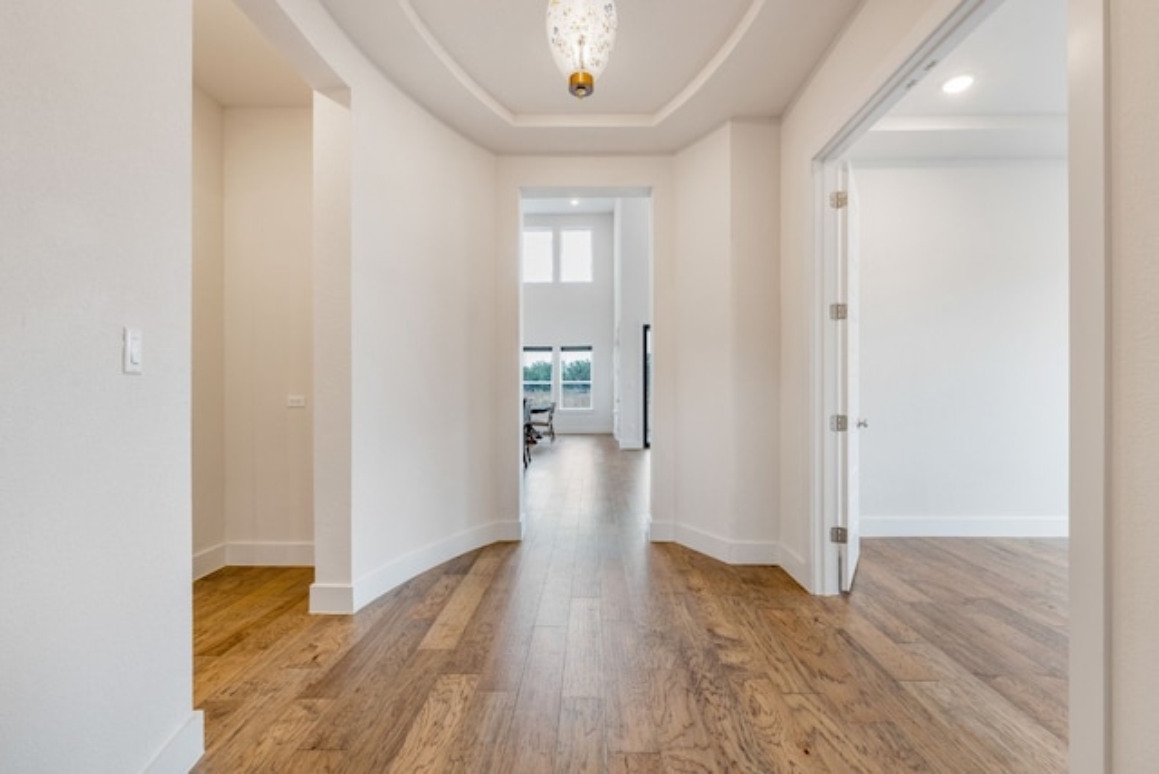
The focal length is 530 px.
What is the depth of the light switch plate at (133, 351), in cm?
131.3
